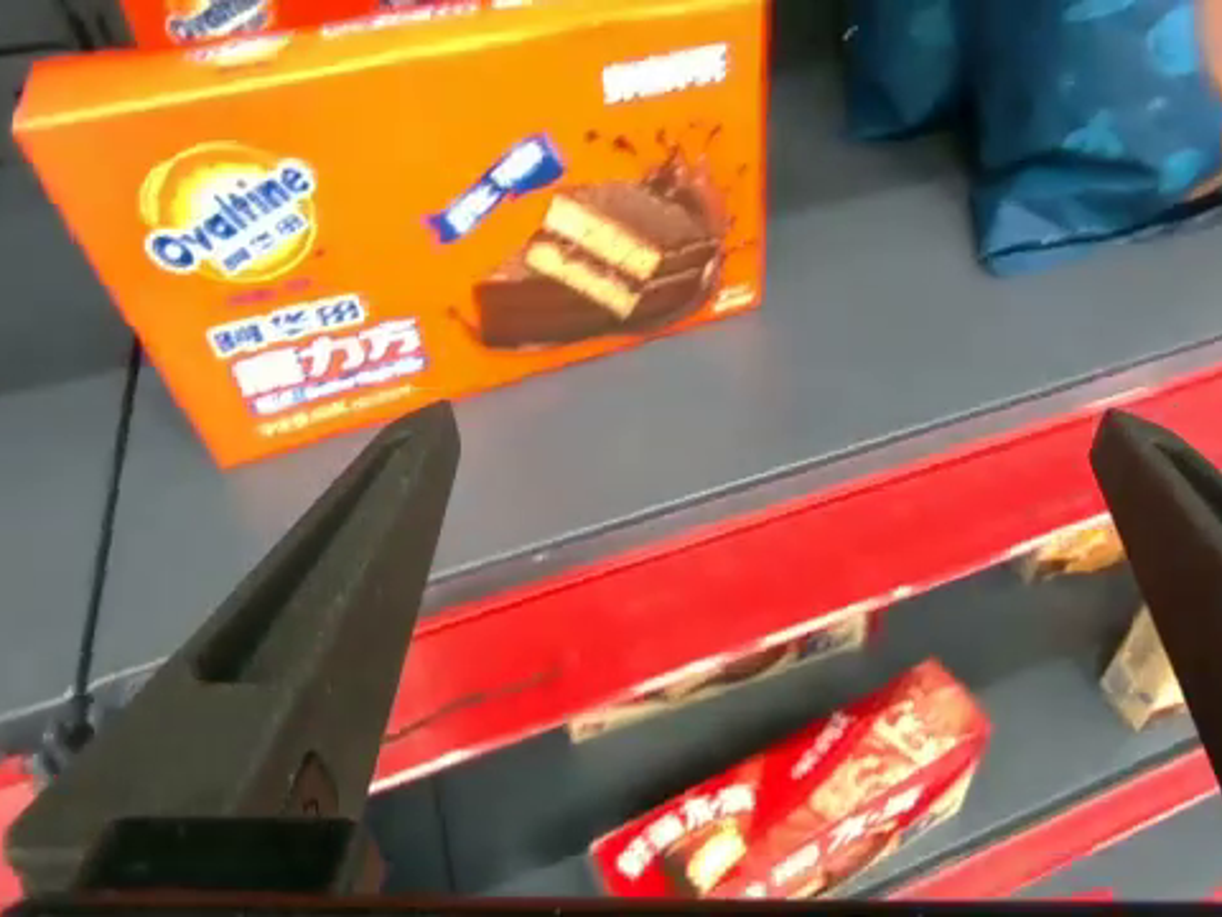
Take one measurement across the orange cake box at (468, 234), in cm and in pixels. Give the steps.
True size: about 18.2 cm
Endpoints: (72, 234), (765, 234)
Size in the image = 765 - 72 = 693 px
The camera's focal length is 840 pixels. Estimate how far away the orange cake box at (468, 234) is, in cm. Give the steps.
Depth = focal length * true size / size in the image = 840 * 18.2 / 693 = 22.1 cm
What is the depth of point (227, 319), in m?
0.216
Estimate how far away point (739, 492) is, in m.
0.228
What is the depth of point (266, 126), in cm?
19.3
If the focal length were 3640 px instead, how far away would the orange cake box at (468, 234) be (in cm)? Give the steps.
Depth = focal length * true size / size in the image = 3640 * 18.2 / 693 = 95.6 cm
